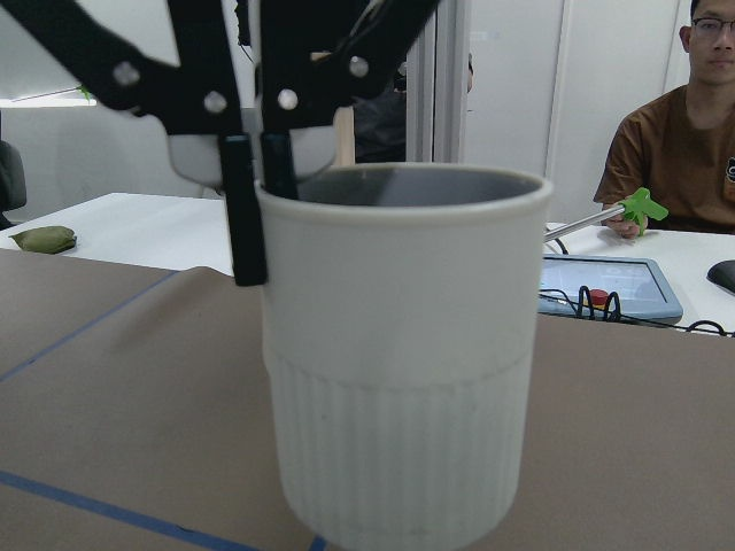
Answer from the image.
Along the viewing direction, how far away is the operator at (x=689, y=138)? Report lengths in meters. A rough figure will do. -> 1.37 m
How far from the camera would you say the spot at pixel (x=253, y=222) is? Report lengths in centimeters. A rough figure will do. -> 16 cm
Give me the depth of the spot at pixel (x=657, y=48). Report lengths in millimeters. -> 2117 mm
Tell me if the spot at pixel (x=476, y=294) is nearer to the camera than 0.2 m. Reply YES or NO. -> YES
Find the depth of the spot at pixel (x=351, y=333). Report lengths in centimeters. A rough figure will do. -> 15 cm
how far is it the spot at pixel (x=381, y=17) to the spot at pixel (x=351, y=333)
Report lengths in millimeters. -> 85 mm
